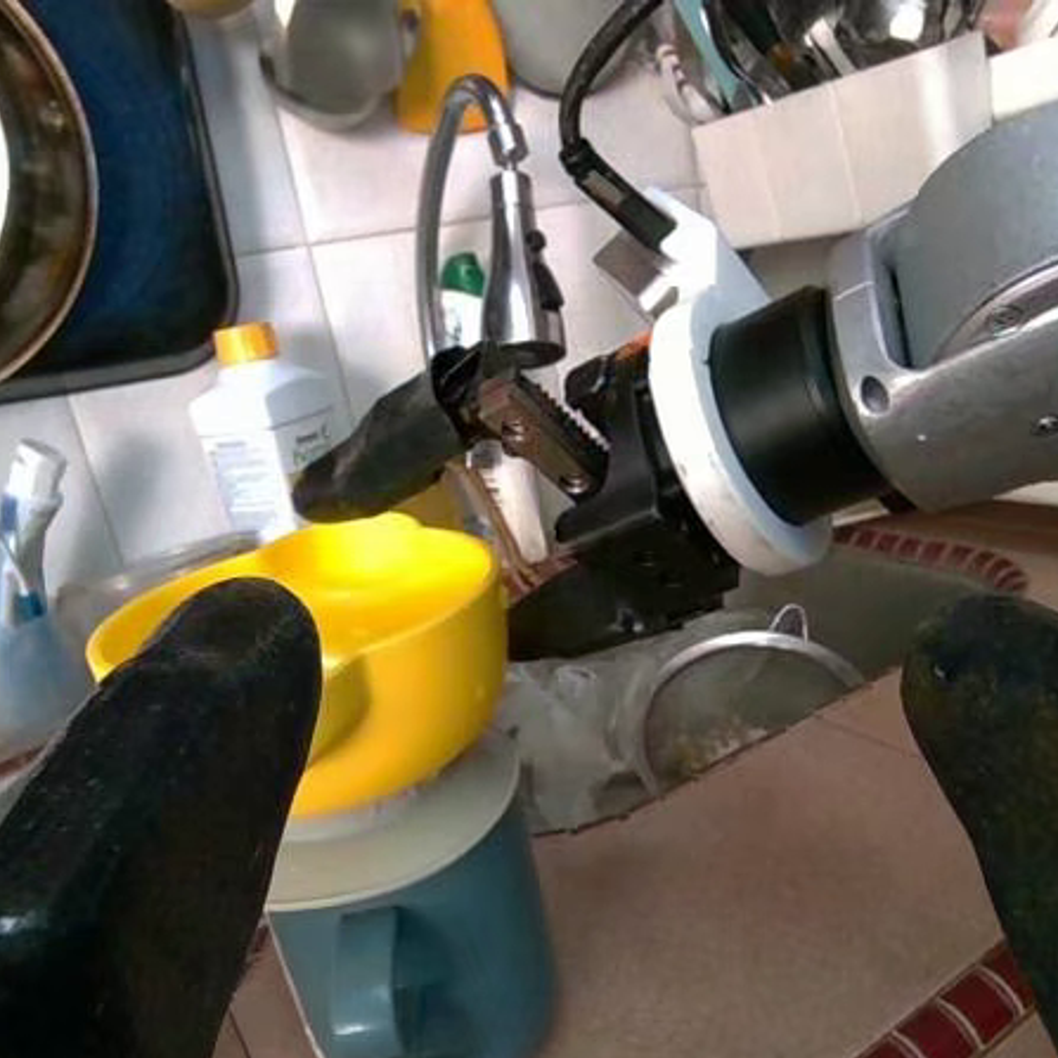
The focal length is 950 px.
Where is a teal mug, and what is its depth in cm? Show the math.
Pixel: (422, 981)
Edges: (314, 1038), (547, 933)
Size in pixels = √((547 − 314)² + (1038 − 933)²) = 256 px
Actual size ≈ 7.3 cm
Depth = focal length × actual size / size in pixels = 950 × 7.3 / 256 = 27.1 cm
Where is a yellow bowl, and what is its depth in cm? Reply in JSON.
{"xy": [401, 592], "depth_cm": 29.5}
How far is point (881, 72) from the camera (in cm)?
59.9
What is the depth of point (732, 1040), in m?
0.292
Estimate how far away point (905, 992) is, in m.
0.296
